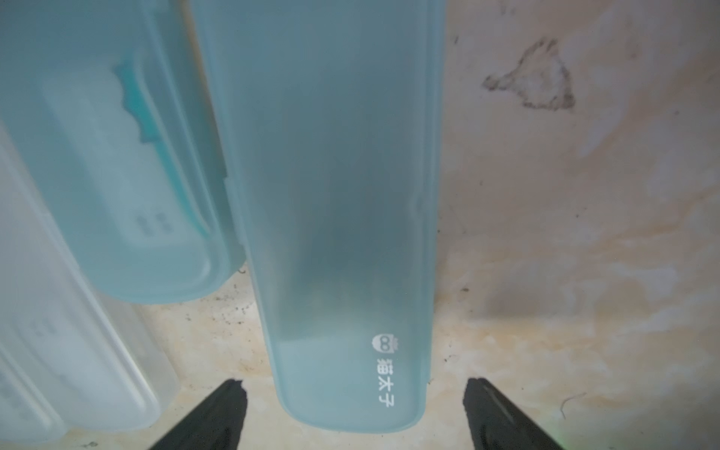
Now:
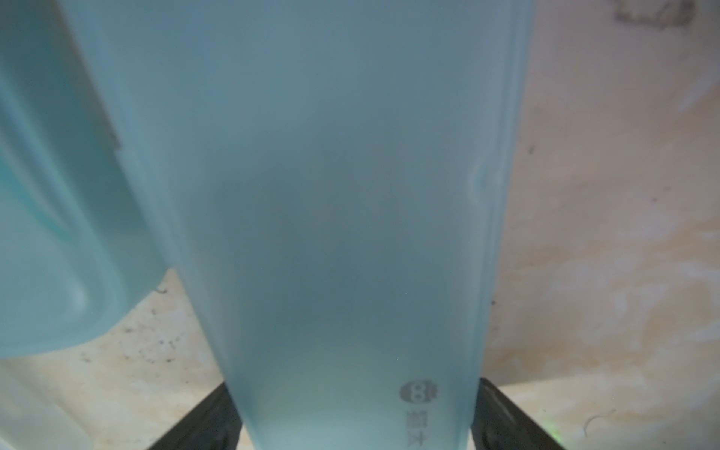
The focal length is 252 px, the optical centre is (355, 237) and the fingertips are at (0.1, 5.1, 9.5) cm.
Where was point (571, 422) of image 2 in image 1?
[548, 402]
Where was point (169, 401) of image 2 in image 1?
[235, 355]
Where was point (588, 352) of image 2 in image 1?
[550, 336]
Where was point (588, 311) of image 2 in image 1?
[543, 299]
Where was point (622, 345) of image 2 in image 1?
[578, 331]
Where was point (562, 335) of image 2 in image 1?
[526, 319]
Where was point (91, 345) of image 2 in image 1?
[193, 308]
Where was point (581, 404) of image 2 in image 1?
[554, 385]
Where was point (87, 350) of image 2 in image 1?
[190, 311]
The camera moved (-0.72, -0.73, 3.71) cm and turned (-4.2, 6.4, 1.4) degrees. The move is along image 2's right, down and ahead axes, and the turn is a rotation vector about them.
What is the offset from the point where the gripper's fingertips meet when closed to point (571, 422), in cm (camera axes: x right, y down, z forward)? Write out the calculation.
In image 1: (548, 402)
Lens distortion: small
Corrected for the turn = (548, 402) rotated by (4.2, -6.4, -1.4) degrees = (503, 362)
Shift in x = 503 - 571 = -68 px
Pixels from centre = 503 - 355 = 148 px
Depth = (focal length * move right - pixels from centre * move ahead) / shift = (252 * (-0.72) - 148 * 3.71) / (-68) = (-181.44 - 549.08) / (-68) = -730.52 / (-68) = 10.7 cm
Right of the camera: about 9.2 cm
Down from the camera: about 7.3 cm
Offset = (right, down, depth) - fingertips = (9.2, 7.3, 10.7) - (0.1, 5.1, 9.5) = (9.1, 2.2, 1.2) cm
Between the fingers? no
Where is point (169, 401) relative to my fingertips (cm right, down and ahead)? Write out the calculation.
In image 1: (235, 355)
Lens distortion: small
Corrected for the turn = (235, 355) rotated by (4.2, -6.4, -1.4) degrees = (206, 343)
Shift in y = 343 - 401 = -58 px
Pixels from centre = 343 - 237 = 106 px
Depth = (focal length * move down - pixels from centre * move ahead) / shift = (252 * (-0.73) - 106 * 3.71) / (-58) = (-183.96 - 393.26) / (-58) = -577.22 / (-58) = 10.0 cm
Right of the camera: about -7.4 cm
Down from the camera: about 6.0 cm
Offset = (right, down, depth) - fingertips = (-7.4, 6.0, 10.0) - (0.1, 5.1, 9.5) = (-7.5, 0.9, 0.5) cm
Between the fingers? no
